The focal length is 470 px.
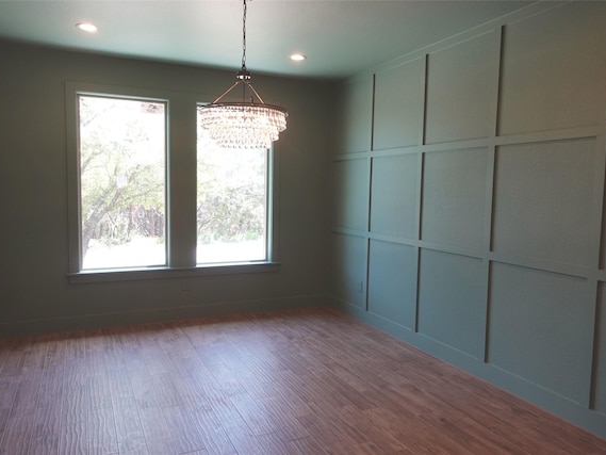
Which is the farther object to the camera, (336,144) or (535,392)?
(336,144)

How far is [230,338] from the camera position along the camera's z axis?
14.0 ft

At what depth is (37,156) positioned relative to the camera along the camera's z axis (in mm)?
4167

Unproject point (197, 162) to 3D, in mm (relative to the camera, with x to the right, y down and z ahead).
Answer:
(-1093, -673, 4821)

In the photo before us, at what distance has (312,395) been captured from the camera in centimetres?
314

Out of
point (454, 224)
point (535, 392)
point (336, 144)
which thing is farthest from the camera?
point (336, 144)

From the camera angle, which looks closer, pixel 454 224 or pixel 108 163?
pixel 454 224

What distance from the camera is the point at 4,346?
12.8 feet

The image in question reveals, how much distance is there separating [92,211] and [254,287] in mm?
1845

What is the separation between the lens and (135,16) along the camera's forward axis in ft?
10.8

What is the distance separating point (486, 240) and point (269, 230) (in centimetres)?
251

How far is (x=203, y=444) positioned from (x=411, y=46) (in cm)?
335

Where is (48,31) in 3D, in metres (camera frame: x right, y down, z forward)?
(-2.00, -1.54, 3.65)

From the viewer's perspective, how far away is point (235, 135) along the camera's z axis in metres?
2.74

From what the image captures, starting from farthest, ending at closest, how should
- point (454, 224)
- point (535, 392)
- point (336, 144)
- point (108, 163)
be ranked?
point (336, 144)
point (108, 163)
point (454, 224)
point (535, 392)

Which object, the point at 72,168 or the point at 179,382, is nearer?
the point at 179,382

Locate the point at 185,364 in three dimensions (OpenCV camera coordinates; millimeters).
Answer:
(-910, 1067, 3612)

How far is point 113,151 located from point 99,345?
1836 millimetres

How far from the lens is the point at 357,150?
16.1 feet

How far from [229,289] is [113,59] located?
8.41 ft

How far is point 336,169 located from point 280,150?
2.20ft

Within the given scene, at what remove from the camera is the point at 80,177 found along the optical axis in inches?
173

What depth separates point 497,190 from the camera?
332 centimetres
